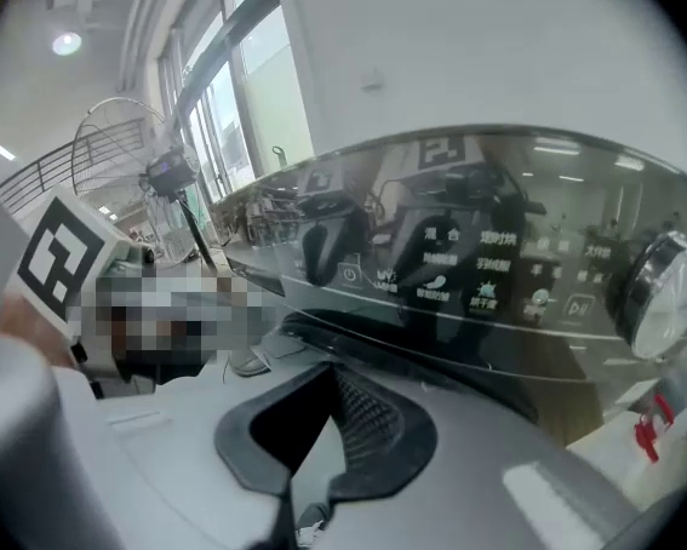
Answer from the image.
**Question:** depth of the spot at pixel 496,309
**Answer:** 80 millimetres

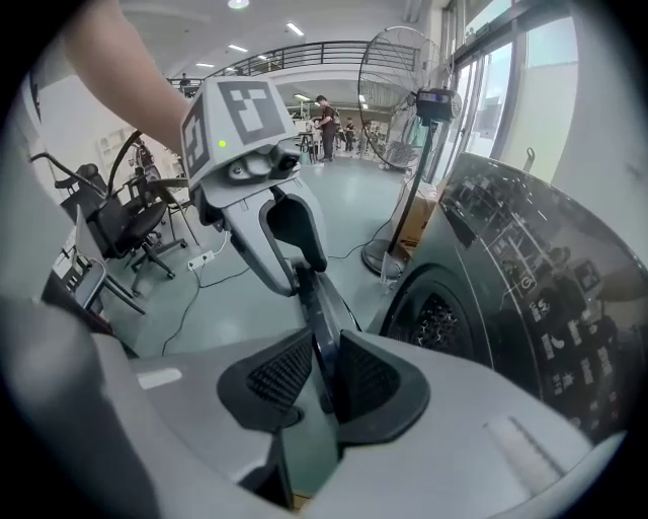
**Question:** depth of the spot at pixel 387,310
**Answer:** 500 millimetres

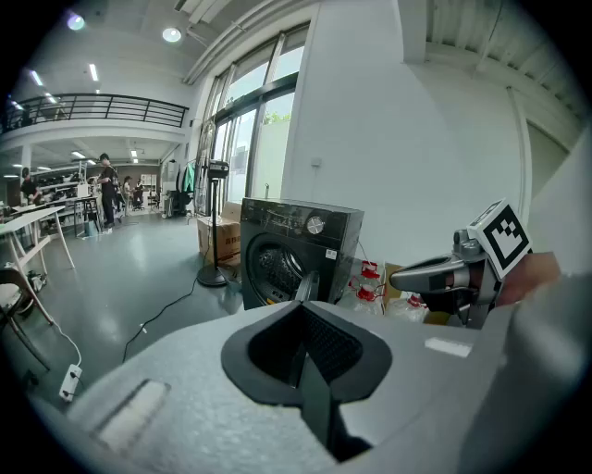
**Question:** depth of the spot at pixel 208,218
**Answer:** 1614 millimetres

